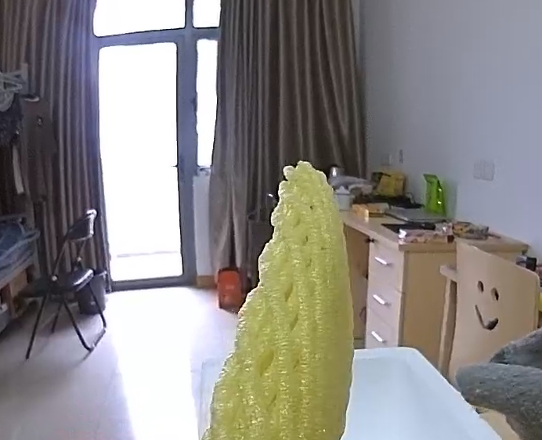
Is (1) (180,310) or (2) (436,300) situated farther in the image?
(1) (180,310)

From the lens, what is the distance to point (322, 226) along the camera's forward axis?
11.2 cm

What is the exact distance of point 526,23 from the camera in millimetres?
1700

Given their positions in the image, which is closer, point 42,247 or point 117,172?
point 42,247

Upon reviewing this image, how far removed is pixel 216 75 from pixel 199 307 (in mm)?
1729

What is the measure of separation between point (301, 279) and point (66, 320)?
334.5cm

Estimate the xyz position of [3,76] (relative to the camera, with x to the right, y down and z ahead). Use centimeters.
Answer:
(-167.9, -101.4, 265.9)

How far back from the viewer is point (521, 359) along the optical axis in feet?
0.533

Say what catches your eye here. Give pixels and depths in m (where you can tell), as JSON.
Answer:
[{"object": "yellow foam net", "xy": [285, 361]}, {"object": "white foam box", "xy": [430, 423], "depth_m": 0.296}]

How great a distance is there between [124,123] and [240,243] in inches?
52.45

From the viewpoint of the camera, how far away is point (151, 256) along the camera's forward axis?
379.8 centimetres

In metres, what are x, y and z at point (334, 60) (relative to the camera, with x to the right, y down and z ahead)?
(0.461, -1.266, 3.620)

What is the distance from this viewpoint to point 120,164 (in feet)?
12.019

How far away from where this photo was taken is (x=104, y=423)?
1.799 meters

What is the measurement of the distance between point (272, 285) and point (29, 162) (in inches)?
136.81

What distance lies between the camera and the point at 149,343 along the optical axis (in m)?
2.668

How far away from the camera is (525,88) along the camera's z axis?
1759mm

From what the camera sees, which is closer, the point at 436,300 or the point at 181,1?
the point at 436,300
